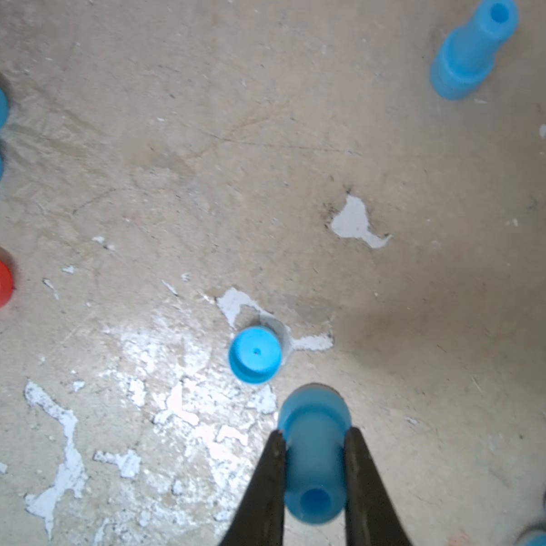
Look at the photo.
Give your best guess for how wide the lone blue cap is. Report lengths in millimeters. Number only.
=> 27
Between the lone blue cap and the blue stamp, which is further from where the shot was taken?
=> lone blue cap
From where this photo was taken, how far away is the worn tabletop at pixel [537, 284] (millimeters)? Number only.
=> 164
